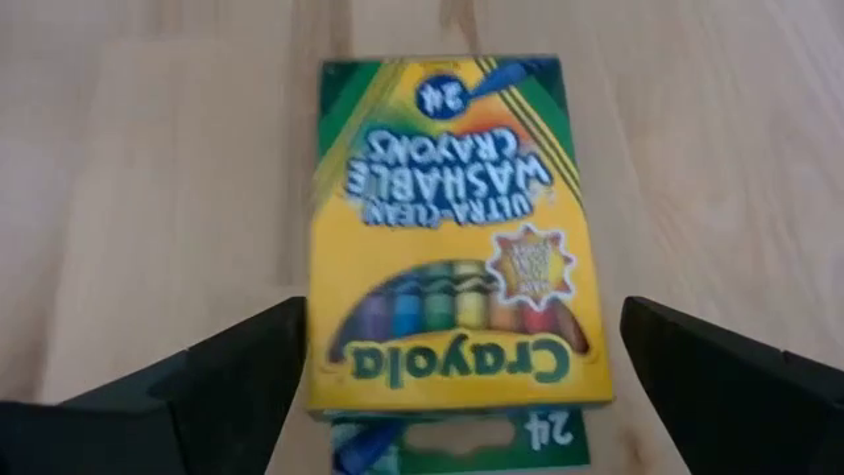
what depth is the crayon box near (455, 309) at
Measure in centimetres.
Looks like 10.2 centimetres.
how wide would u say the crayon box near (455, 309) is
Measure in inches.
Just about 2.7 inches.
